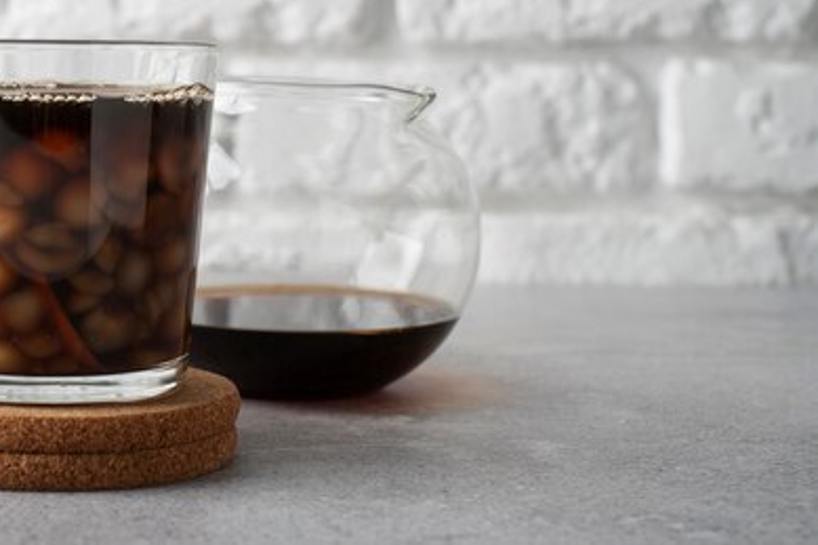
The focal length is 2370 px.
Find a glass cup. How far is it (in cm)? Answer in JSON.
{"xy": [55, 215], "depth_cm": 62.3}
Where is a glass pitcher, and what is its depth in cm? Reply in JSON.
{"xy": [331, 238], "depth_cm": 73.5}
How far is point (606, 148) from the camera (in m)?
1.073
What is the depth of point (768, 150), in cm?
107.5
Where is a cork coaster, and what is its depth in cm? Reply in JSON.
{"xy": [53, 436], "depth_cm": 61.4}
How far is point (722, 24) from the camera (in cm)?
107.5
